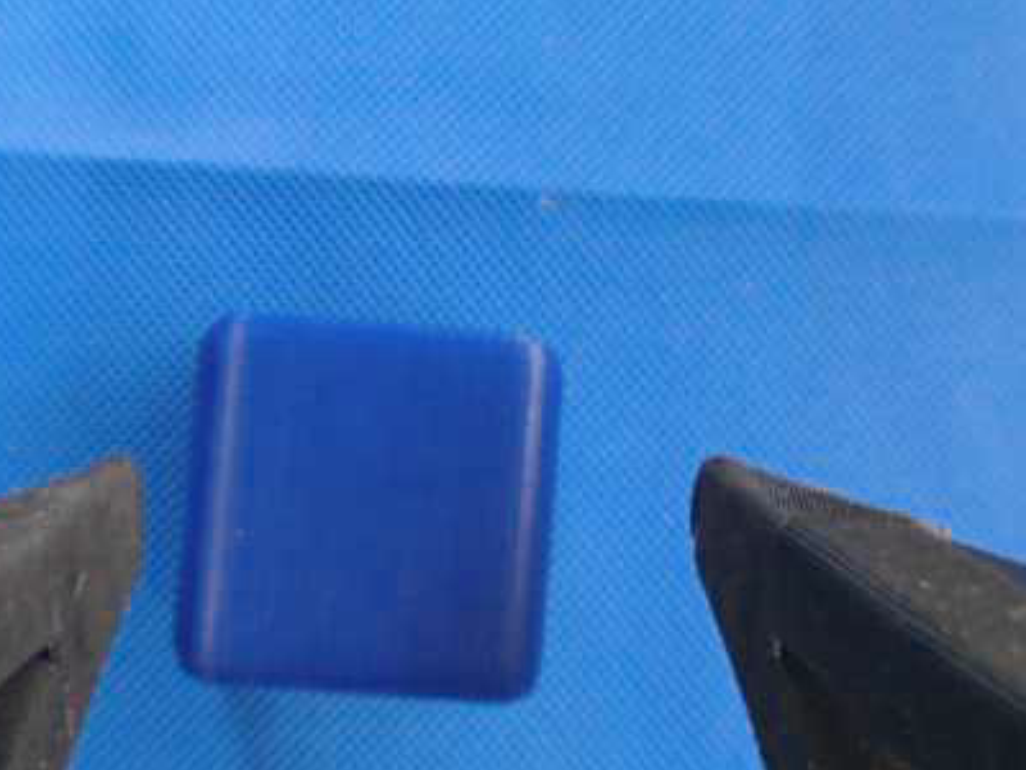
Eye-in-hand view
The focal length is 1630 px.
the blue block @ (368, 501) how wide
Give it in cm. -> Looks like 4 cm.
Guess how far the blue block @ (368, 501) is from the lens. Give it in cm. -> About 18 cm.
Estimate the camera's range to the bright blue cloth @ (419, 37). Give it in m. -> I'd say 0.23 m.
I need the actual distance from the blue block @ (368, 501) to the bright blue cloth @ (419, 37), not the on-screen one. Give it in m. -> The distance is about 0.08 m.
